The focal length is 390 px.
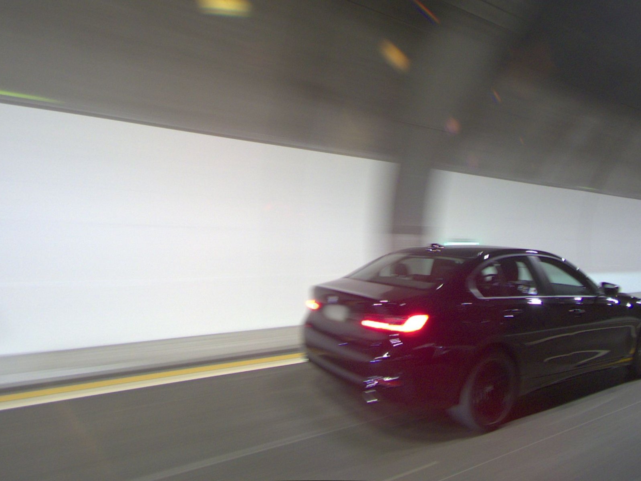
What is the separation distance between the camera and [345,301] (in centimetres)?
283

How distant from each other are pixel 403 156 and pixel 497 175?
310cm

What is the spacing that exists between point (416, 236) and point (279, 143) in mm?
3735

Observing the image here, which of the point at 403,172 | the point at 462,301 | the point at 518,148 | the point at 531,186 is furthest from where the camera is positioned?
the point at 531,186

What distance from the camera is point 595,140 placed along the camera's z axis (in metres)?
10.7

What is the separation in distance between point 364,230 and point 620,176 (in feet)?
31.6

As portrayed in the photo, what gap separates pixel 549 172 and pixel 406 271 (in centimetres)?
912

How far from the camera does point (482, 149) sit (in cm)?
895

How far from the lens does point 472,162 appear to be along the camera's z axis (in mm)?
8978

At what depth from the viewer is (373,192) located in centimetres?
791

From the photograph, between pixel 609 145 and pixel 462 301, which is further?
pixel 609 145

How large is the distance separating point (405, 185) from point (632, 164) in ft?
28.9

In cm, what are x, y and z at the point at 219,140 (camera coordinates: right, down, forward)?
(-156, -150, 618)

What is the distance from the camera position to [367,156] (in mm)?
7636

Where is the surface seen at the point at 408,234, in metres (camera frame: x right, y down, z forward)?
(1.91, -0.12, 8.50)

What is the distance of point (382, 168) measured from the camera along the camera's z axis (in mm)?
7897

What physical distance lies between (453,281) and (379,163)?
4.95 meters

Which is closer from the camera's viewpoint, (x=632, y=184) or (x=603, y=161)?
(x=603, y=161)

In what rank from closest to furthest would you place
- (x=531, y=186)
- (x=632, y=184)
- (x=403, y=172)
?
(x=403, y=172)
(x=531, y=186)
(x=632, y=184)

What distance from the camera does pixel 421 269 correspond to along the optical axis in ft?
10.8

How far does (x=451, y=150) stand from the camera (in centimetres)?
858

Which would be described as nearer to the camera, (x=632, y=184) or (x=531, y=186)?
(x=531, y=186)

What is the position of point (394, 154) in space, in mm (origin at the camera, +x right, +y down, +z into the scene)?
(1501, -1660, 7928)
